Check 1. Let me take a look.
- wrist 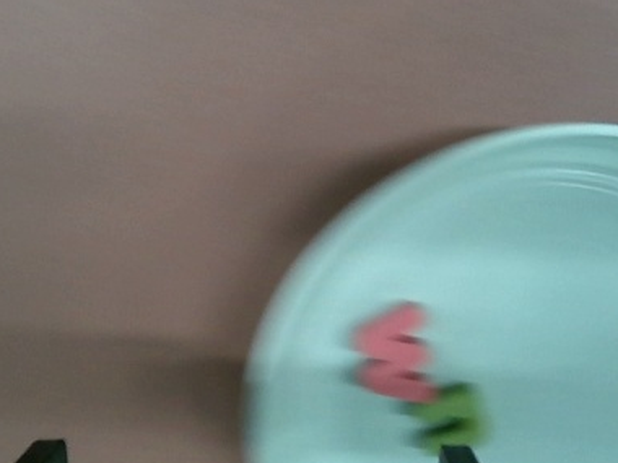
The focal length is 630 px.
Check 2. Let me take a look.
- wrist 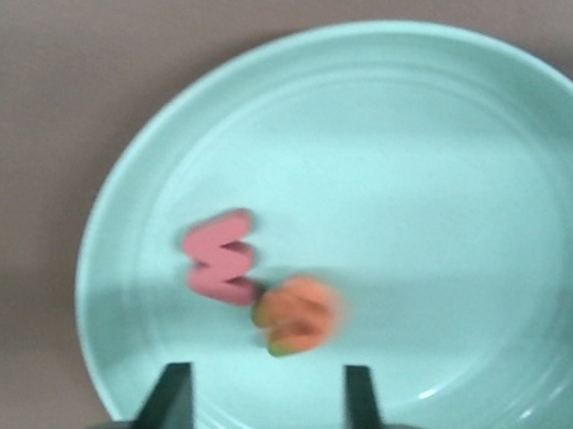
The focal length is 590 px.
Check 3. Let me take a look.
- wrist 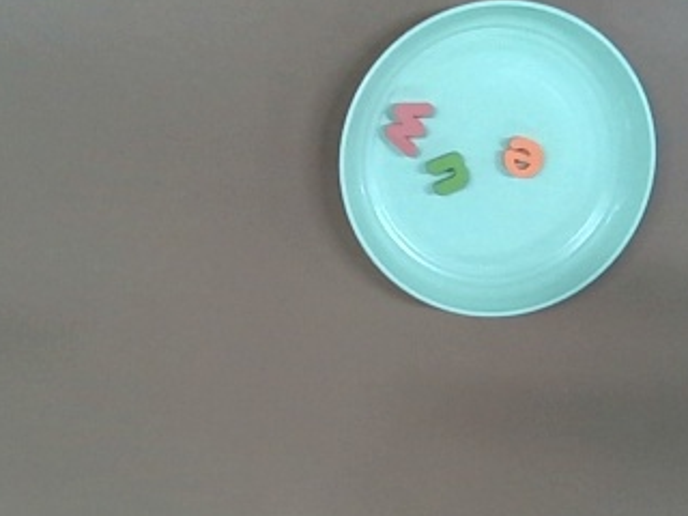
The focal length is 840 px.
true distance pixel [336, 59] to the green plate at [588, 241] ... 0.201 metres.
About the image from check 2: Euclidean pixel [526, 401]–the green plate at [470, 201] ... 0.088 metres.
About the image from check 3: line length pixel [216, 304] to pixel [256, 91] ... 0.146 metres.
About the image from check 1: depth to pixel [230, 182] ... 0.214 metres.
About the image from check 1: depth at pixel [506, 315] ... 0.222 metres.
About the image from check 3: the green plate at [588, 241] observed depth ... 0.542 metres.
